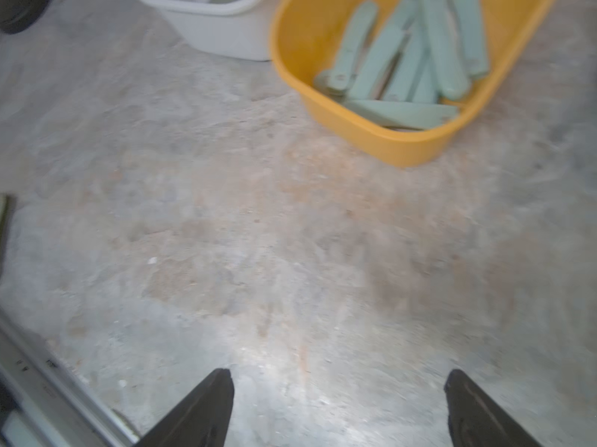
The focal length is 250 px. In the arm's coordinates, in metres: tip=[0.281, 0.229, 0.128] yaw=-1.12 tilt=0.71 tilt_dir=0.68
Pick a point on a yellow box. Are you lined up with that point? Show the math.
Yellow box: pixel (310, 22)
Spot straight below the gripper: (365, 335)
Offset right in the image ≈ -0.038 m
Offset up in the image ≈ 0.246 m
Image right, in the arm's axes = (cos(yaw), sin(yaw)) = (cos(-1.12), sin(-1.12)) = (0.436, -0.900)
Image up, in the arm's axes = (-sin(yaw), cos(yaw)) = (0.900, 0.436)
Move = offset right · image right + offset up · image up = -0.038 · (0.436, -0.900) + 0.246 · (0.900, 0.436) = (0.205, 0.141) m
Goal = tip + move = (0.281, 0.229) + (0.205, 0.141) = (0.486, 0.370) m
Length of the move = √(0.205² + 0.141²) = 0.249 m
Lined up (within 0.02 m)? 0.249 ≥ 0.02, so no
